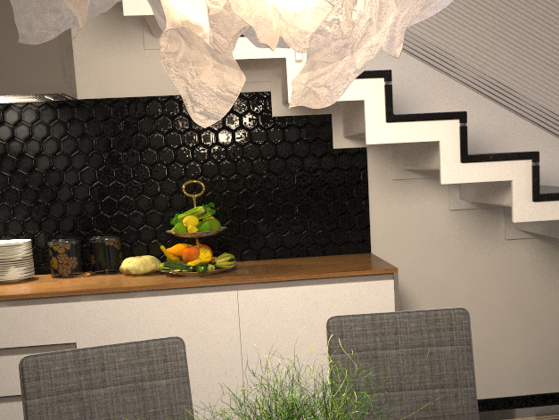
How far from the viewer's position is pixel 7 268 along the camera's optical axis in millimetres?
3600

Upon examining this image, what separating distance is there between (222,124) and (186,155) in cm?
23

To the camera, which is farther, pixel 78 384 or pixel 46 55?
pixel 46 55

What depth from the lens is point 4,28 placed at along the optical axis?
3.47 m

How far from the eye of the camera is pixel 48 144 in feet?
12.6

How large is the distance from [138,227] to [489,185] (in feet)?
5.52

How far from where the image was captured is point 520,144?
13.3 feet

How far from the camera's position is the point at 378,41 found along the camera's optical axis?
140 centimetres

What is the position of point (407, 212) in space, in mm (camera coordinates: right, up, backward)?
(656, -14, -4017)

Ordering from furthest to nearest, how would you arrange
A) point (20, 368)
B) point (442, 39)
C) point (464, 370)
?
point (442, 39) → point (464, 370) → point (20, 368)

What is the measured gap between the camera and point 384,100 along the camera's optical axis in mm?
3074

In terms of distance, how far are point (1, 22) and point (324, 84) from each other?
2442 mm

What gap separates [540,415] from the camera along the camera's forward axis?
75.4 inches

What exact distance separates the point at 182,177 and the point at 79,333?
0.96m

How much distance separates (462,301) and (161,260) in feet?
5.12

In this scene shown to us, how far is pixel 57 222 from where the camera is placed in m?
3.87

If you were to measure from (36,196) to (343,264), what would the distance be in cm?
151

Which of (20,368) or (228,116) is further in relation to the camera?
(228,116)

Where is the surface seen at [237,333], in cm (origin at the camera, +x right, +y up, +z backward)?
(-18, -53, -337)

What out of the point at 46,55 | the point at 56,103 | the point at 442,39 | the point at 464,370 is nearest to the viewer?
the point at 464,370

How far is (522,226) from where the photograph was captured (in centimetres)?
394

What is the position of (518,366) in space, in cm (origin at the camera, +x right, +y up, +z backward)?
(128, -84, -412)

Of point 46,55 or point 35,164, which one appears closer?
point 46,55
